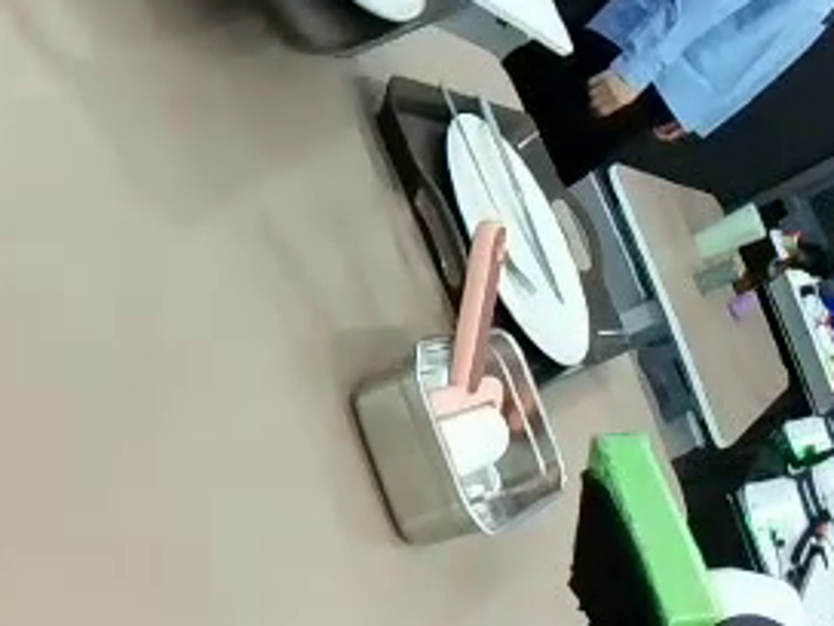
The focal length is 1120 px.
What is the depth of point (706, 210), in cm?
272.6
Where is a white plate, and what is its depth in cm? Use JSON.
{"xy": [550, 314], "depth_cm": 98.4}
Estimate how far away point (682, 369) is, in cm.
202.4
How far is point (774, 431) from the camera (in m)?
2.334
